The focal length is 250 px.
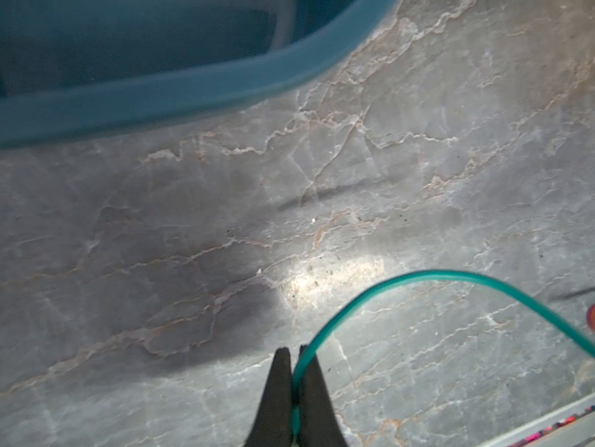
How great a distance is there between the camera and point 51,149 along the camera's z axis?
89 mm

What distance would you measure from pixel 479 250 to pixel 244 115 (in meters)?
0.149

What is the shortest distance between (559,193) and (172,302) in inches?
9.07

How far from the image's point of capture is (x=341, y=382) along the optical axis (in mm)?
140

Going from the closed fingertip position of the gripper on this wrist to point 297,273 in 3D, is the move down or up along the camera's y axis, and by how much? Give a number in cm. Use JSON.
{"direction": "up", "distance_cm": 2.7}

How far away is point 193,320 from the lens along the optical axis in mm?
113

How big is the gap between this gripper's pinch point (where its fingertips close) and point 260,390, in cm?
4.6

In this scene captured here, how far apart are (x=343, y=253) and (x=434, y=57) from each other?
10.0 centimetres

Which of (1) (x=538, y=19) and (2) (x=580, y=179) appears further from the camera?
(2) (x=580, y=179)

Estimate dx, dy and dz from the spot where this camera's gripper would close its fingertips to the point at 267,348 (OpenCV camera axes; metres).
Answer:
(-0.011, 0.008, 0.030)

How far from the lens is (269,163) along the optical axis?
0.111 m

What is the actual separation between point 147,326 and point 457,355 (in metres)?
0.176

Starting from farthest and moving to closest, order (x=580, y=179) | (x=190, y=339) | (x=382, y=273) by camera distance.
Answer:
1. (x=580, y=179)
2. (x=382, y=273)
3. (x=190, y=339)

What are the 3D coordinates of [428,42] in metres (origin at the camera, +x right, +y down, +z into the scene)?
(0.063, -0.082, 0.122)

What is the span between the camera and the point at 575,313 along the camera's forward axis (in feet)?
0.604

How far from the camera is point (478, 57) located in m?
0.131

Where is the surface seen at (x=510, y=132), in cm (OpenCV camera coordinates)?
(11.9, -4.8, 14.4)

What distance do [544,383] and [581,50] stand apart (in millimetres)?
205

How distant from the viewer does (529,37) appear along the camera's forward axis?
138mm

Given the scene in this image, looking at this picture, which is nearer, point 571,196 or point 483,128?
point 483,128

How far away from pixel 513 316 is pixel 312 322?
0.137m

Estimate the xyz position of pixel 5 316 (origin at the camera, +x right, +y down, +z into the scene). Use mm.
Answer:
(-112, 33, 93)

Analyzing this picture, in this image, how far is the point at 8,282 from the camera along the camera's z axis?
3.60 inches

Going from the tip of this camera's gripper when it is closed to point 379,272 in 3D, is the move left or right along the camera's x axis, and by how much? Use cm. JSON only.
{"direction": "right", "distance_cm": 4.7}

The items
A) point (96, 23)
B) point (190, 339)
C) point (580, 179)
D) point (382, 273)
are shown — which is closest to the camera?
point (96, 23)

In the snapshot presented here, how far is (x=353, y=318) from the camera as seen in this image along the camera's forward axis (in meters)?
0.135
